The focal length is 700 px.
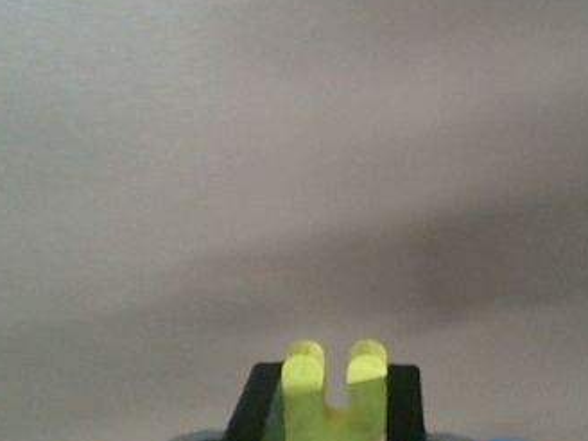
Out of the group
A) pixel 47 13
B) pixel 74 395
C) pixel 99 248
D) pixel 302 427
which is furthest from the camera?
pixel 74 395

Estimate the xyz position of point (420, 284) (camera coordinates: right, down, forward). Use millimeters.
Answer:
(41, 20, 224)

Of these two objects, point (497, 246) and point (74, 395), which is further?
point (74, 395)

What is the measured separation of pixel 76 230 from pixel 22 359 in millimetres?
52

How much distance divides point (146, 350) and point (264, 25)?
0.115 m

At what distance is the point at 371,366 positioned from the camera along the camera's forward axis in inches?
6.11

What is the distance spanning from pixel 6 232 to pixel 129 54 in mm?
71

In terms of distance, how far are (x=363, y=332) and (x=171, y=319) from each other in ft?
0.206

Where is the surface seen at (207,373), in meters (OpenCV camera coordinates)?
(-0.028, 0.051, 0.244)

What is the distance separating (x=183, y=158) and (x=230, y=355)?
0.070 m

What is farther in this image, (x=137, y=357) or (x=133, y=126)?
(x=137, y=357)

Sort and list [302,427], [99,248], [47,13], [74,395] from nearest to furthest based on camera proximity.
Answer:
[302,427]
[47,13]
[99,248]
[74,395]

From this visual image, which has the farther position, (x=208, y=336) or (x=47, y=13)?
(x=208, y=336)

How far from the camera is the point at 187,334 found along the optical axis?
0.783ft

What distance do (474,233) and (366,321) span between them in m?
0.046

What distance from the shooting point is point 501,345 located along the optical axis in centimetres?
23.0

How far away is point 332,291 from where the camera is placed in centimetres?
22.7

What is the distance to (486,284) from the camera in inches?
8.72

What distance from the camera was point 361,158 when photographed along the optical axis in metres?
0.209

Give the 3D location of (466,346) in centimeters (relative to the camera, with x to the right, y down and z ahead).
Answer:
(5.8, 4.2, 23.1)

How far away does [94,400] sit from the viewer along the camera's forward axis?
25.2 cm

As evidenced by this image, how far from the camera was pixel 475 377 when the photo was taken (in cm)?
23.5

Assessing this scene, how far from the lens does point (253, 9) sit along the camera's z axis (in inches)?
7.68
